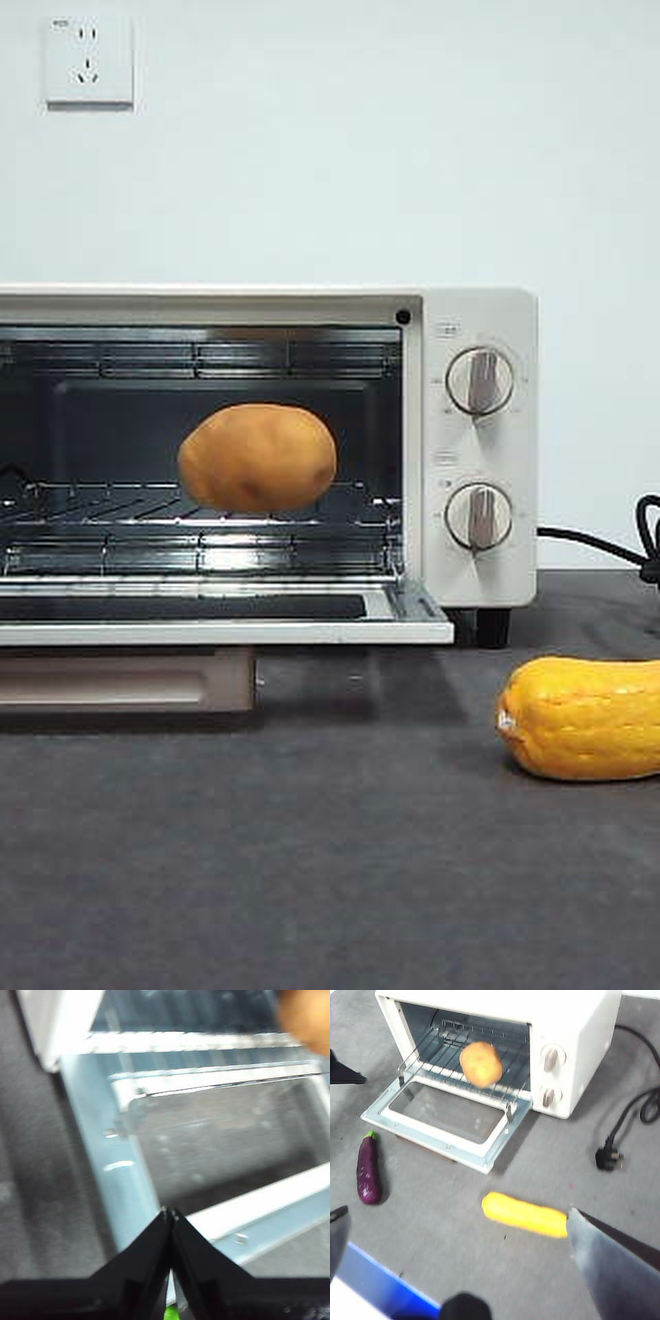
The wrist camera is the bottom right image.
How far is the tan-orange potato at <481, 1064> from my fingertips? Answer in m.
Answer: Looks like 0.389 meters.
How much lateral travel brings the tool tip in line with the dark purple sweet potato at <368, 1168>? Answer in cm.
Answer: Close to 15.7 centimeters to the left.
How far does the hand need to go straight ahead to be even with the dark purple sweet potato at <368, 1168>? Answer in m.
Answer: The dark purple sweet potato at <368, 1168> is 0.377 meters ahead.
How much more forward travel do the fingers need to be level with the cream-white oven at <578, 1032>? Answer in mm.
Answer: Approx. 298 millimeters.
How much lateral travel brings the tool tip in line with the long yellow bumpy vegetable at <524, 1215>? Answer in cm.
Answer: Close to 9.1 centimeters to the right.
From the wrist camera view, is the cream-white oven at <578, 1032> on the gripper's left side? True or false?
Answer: false
